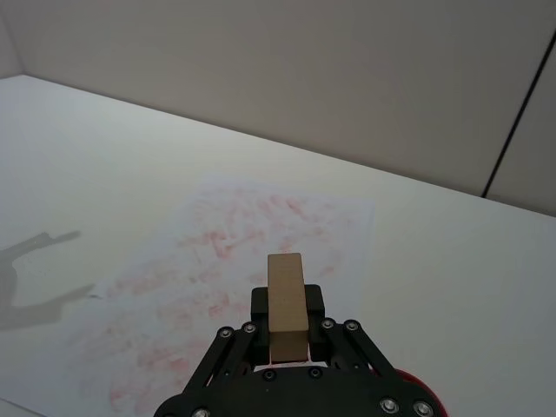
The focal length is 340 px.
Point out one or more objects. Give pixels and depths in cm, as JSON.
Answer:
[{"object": "stamp", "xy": [287, 300], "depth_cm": 15.2}]

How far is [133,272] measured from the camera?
0.946ft

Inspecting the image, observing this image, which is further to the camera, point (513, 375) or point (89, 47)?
point (89, 47)

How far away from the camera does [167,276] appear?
0.940 ft

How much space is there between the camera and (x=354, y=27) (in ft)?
1.23

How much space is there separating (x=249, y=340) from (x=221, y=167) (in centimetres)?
31.7

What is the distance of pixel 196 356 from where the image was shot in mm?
231

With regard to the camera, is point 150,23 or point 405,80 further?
point 150,23

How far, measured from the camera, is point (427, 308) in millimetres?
272

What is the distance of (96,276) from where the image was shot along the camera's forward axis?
28.2 cm

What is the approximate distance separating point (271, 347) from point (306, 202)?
244mm

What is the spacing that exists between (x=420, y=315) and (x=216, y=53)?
413 millimetres

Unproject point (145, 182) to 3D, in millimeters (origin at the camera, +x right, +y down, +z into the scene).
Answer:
(-156, -30, 396)

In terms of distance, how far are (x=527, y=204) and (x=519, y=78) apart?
0.15m

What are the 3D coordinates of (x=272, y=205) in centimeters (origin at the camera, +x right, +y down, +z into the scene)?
(-0.8, -0.3, 37.1)

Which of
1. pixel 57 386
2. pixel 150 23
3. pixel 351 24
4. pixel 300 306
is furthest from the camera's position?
pixel 150 23

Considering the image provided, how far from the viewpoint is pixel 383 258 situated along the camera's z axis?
315mm

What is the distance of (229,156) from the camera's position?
17.88 inches
